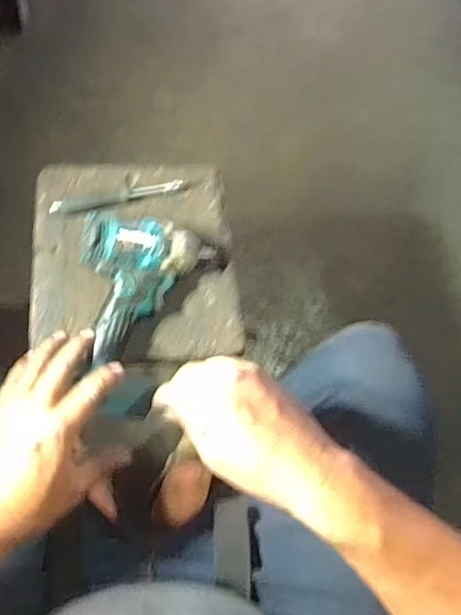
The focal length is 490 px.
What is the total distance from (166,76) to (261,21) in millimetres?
345

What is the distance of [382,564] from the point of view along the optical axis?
0.393 meters

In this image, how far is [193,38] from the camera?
1294 mm

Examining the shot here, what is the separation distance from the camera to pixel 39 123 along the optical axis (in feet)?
3.577

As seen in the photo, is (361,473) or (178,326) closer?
(361,473)

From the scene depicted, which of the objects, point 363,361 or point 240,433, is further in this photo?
point 363,361

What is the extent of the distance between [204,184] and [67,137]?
67.4cm

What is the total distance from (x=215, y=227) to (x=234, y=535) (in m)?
0.320

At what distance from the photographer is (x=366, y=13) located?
135.6 cm

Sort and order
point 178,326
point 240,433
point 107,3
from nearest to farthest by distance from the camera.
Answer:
point 240,433 → point 178,326 → point 107,3

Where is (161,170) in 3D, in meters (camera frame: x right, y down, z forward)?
(-0.092, -0.181, 0.599)

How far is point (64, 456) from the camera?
1.303 feet

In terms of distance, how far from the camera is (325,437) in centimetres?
41.7

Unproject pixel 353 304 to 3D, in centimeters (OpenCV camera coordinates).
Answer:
(24.8, -2.7, 117.6)

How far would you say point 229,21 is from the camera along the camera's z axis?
1332mm

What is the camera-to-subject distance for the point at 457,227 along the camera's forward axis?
1245 millimetres

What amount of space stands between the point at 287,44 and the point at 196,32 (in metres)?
0.256

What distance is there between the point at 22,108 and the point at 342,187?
803mm

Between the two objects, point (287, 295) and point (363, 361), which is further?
point (287, 295)

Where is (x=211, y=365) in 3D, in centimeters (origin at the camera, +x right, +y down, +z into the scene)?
(-2.3, 4.3, 43.5)

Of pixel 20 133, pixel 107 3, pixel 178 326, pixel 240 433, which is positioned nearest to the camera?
pixel 240 433

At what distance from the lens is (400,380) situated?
57.3 cm

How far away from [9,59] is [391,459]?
1200 millimetres
